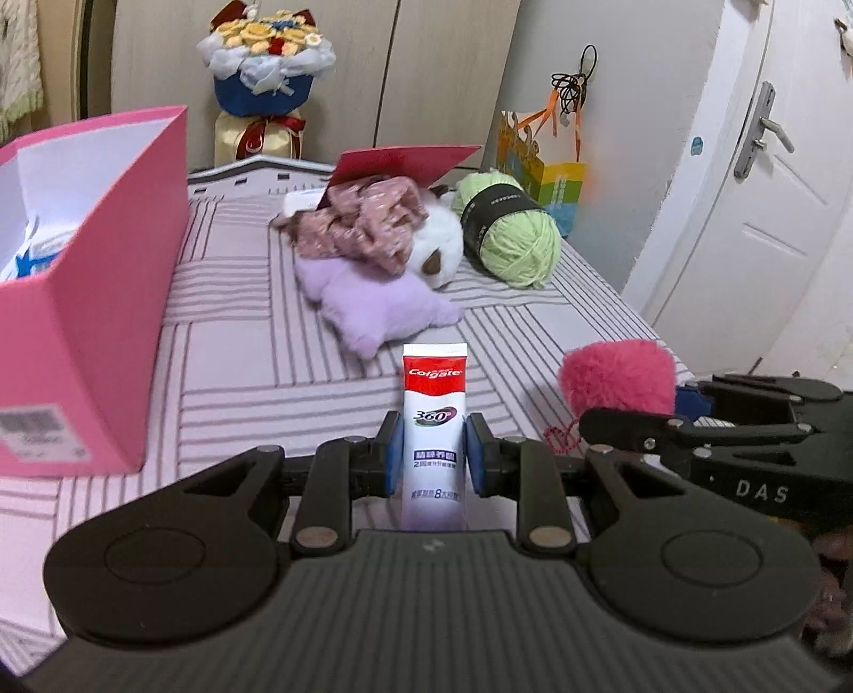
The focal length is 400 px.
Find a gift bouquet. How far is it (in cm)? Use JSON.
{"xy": [264, 80], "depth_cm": 54.1}
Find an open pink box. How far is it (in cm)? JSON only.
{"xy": [91, 277], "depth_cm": 10.5}
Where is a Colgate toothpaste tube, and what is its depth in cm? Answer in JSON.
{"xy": [435, 427], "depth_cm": 15.7}
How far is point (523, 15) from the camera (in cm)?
87.3
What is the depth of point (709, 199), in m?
0.595
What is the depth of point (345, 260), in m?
0.245
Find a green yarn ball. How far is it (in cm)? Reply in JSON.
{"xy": [507, 235], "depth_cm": 31.3}
